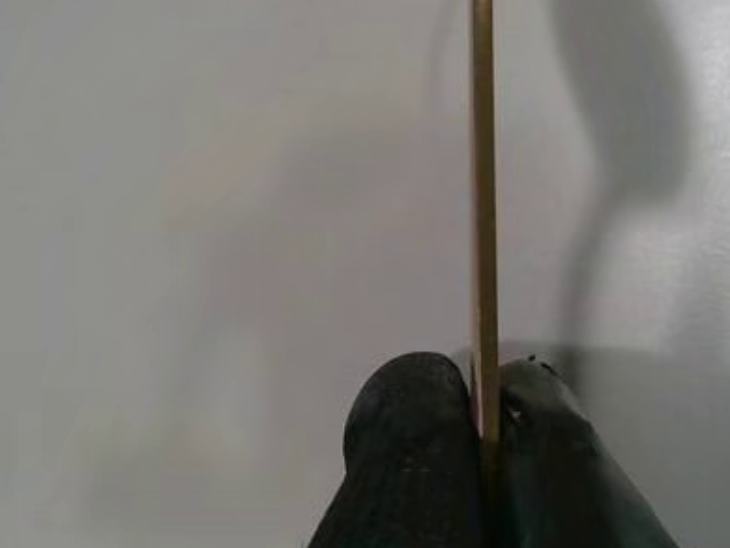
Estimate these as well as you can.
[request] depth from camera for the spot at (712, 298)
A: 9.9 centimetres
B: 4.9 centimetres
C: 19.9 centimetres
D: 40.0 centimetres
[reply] A
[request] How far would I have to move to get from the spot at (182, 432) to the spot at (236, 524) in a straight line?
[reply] 2.0 centimetres
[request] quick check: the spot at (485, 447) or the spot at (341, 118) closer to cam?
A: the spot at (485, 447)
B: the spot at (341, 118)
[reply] A
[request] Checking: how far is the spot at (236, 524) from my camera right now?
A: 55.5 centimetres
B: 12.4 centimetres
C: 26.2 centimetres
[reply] B
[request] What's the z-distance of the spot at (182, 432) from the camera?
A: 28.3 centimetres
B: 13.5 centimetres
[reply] B
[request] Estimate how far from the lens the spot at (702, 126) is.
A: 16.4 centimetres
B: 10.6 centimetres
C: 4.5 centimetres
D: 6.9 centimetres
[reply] B
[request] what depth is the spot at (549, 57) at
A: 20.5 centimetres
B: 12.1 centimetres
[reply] B
